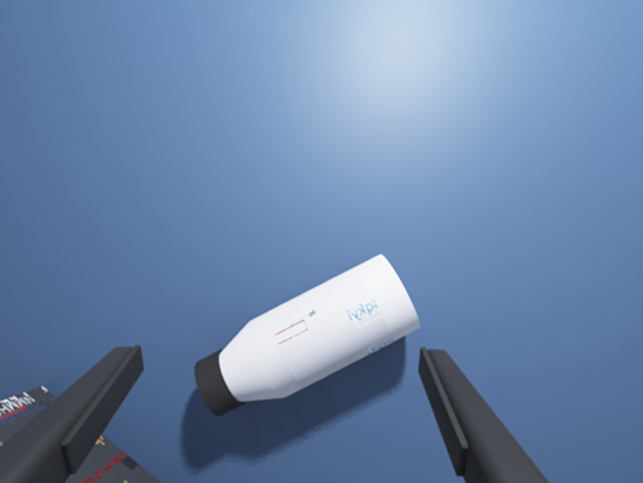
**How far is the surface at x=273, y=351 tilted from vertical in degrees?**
80

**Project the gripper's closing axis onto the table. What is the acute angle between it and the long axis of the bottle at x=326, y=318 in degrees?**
28

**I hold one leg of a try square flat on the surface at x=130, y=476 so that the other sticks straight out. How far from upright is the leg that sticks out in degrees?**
90

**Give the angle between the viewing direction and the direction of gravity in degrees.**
5

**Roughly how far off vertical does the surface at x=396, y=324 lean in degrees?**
55

